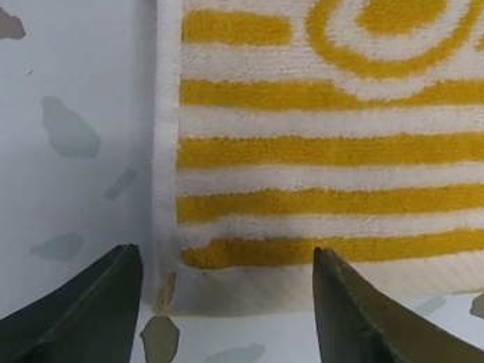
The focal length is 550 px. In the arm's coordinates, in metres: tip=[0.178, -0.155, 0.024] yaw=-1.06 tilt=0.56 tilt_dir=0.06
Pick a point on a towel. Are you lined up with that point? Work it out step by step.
Towel: pixel (427, 27)
Where the gripper would land: (214, 237)
Error right in the image ≈ 0.063 m
Error up in the image ≈ 0.059 m
Image right, in the arm's axes = (cos(yaw), sin(yaw)) = (cos(-1.06), sin(-1.06)) = (0.489, -0.872)
Image up, in the arm's axes = (-sin(yaw), cos(yaw)) = (0.872, 0.489)
Move = error right × image right + error up × image up = 0.063 × (0.489, -0.872) + 0.059 × (0.872, 0.489) = (0.082, -0.026) m
Target = tip + move = (0.178, -0.155) + (0.082, -0.026) = (0.260, -0.181) m
Length of the move = √(0.082² + (-0.026)²) = 0.086 m
Lined up (within 0.02 m)? 0.086 ≥ 0.02, so no
